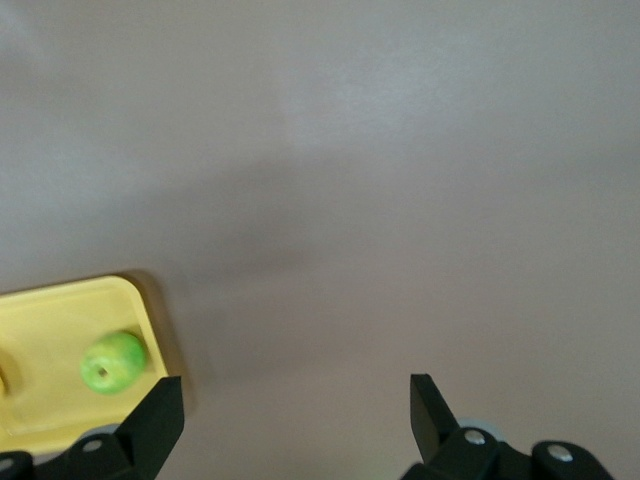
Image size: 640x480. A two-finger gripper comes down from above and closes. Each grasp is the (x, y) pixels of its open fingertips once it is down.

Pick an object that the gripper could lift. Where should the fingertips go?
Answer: [[89, 342], [141, 380]]

